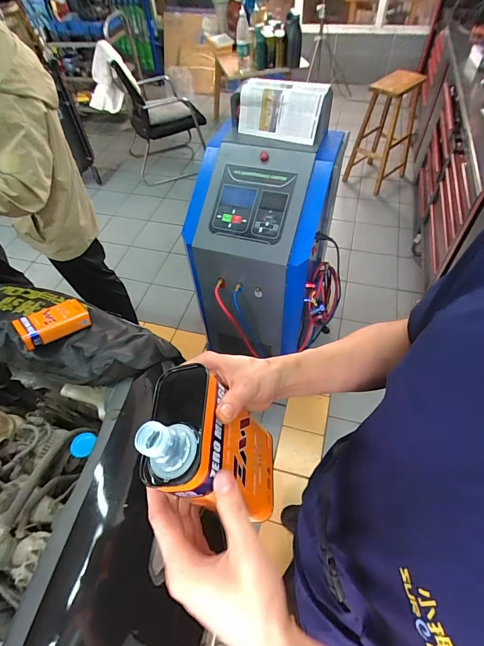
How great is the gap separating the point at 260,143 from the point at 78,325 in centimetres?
84.9

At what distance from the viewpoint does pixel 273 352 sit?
1.465 meters

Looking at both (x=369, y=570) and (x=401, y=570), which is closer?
(x=401, y=570)

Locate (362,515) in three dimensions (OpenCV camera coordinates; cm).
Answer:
(11.8, 18.9, 34.3)

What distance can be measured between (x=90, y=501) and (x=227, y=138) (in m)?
1.194

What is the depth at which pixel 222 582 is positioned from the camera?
280 millimetres

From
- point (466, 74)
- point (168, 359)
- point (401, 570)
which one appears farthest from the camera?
point (466, 74)

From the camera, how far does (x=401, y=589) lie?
0.259 metres

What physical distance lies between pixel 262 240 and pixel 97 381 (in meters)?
0.655

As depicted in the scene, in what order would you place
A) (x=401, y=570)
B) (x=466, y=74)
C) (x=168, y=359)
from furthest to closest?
(x=466, y=74) > (x=168, y=359) > (x=401, y=570)

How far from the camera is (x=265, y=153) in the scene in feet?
3.846

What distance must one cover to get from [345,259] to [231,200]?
1.345 meters

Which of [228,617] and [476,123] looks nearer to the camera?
[228,617]

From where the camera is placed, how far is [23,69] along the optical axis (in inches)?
38.61

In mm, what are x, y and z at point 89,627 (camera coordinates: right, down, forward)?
(-347, 694, 798)

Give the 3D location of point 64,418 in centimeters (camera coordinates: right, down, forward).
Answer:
(-60.6, 32.5, 119.8)

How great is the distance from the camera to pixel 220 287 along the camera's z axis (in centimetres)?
128.0

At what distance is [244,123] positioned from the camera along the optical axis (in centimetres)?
121.5

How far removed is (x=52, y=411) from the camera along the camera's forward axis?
118.0 cm

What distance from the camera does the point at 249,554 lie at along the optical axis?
279 millimetres

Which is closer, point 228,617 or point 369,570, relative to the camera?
point 228,617

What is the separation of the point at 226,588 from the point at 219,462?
9.4 cm

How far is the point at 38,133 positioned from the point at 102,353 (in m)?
0.679
